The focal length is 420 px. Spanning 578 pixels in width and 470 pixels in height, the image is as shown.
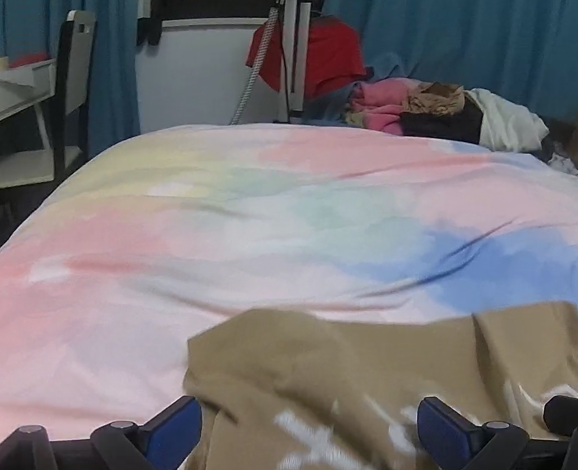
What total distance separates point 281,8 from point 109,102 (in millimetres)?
913

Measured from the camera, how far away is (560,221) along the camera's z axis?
1.888 feet

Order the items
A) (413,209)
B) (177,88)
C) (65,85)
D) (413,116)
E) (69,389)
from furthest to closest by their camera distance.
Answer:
(177,88)
(413,116)
(65,85)
(413,209)
(69,389)

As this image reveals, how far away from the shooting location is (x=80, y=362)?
28.9cm

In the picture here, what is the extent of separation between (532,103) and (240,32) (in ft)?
4.58

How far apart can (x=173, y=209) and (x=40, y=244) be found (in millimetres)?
165

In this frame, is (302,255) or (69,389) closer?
(69,389)

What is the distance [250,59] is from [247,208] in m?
1.31

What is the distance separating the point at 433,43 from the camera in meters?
1.70

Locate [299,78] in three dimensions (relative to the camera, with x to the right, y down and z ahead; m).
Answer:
(0.029, -0.553, 1.445)

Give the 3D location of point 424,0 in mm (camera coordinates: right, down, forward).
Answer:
(551, -1028, 1582)

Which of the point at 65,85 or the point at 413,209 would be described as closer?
the point at 413,209

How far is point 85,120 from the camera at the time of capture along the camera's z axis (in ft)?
5.19

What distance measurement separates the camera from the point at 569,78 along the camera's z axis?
5.696 feet

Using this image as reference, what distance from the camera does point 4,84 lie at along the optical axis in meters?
1.24

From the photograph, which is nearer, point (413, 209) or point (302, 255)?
point (302, 255)

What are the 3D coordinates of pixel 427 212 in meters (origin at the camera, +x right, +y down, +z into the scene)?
(0.179, -0.032, 0.540)

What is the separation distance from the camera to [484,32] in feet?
5.48

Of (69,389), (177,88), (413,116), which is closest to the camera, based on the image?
(69,389)

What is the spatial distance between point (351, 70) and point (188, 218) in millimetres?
1162

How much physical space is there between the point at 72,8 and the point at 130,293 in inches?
70.67

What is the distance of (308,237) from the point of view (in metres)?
0.46

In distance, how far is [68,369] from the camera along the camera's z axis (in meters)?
0.28
